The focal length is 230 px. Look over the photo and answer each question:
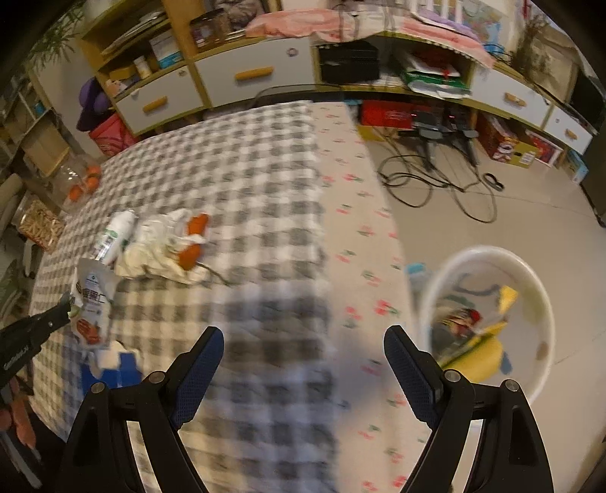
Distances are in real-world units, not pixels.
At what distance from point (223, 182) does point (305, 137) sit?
123 millimetres

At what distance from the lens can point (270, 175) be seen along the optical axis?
252mm

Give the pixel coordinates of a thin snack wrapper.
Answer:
(91, 303)

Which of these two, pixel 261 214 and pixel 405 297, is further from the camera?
pixel 261 214

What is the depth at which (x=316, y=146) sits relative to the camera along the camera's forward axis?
10.62 inches

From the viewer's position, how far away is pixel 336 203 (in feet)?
0.758

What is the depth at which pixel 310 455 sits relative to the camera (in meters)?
0.131

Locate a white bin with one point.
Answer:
(545, 303)

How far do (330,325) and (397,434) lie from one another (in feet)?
0.343

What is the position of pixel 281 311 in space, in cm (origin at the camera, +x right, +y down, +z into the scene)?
(-1.8, 3.6, 18.4)

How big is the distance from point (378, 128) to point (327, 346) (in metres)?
0.845

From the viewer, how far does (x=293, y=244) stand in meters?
0.209

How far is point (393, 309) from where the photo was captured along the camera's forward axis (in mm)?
177

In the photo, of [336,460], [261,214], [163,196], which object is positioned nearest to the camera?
[336,460]

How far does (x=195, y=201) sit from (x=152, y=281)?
10.8cm

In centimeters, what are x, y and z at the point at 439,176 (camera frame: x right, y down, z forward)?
(43.6, -29.0, 62.0)

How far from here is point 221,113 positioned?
67.2cm

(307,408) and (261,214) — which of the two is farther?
(261,214)

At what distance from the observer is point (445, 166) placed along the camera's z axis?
63.9 cm
